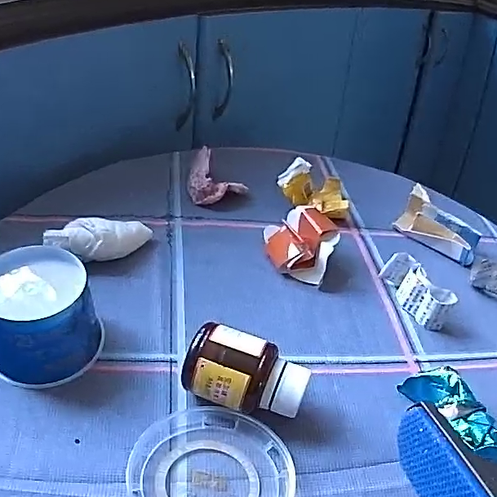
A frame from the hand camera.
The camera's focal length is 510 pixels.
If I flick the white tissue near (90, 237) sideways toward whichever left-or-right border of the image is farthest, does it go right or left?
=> Right
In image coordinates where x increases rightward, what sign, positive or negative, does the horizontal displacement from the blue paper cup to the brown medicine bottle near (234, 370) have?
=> Positive
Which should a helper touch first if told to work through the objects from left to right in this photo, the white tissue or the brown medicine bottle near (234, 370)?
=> The white tissue
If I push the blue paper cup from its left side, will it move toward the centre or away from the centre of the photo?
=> Toward the centre
